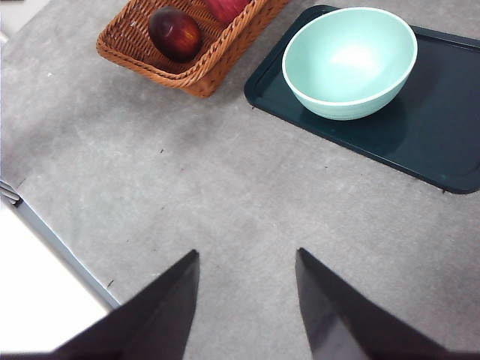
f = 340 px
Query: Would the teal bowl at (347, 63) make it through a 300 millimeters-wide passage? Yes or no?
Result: yes
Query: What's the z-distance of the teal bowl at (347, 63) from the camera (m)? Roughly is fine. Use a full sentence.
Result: Looking through the camera, the teal bowl at (347, 63) is about 0.37 meters away.
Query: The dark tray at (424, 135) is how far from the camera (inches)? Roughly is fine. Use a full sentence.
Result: The camera is separated from the dark tray at (424, 135) by 13 inches.
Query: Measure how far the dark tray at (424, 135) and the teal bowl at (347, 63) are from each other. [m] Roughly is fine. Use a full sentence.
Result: distance from the dark tray at (424, 135) to the teal bowl at (347, 63) is roughly 0.11 meters
